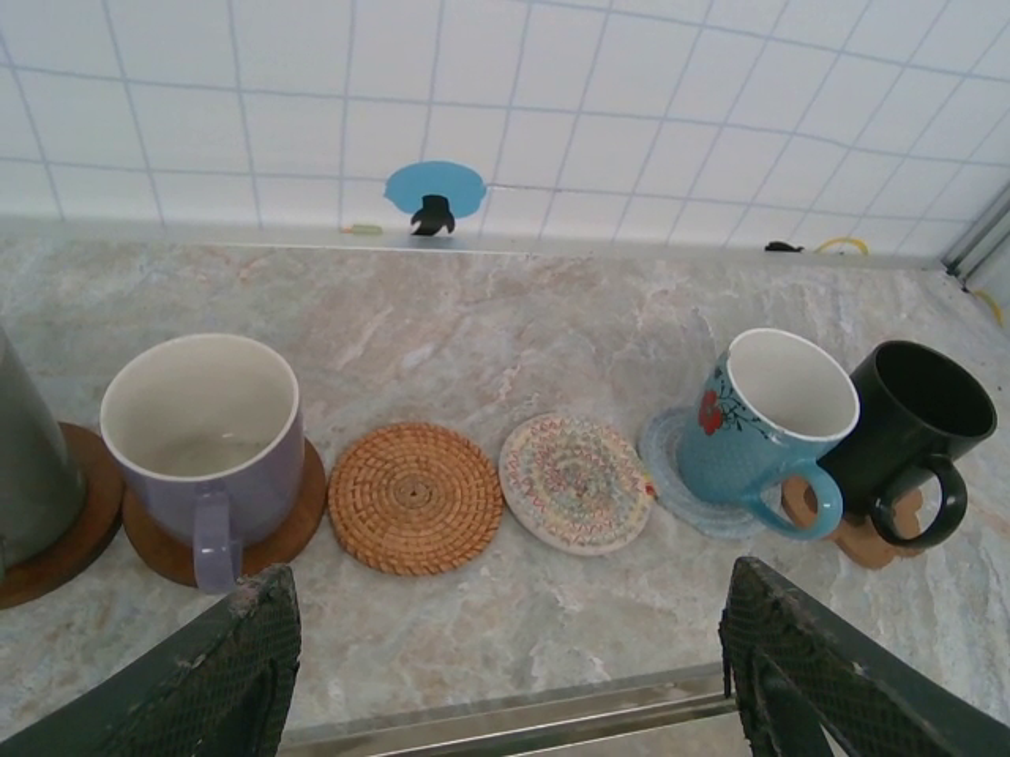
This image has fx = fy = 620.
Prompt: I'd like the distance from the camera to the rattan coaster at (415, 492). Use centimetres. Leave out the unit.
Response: 38.3

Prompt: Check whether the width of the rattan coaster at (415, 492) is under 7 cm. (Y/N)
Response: N

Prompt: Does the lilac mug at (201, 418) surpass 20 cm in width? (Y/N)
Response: N

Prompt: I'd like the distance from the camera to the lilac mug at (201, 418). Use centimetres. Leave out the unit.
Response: 34.7

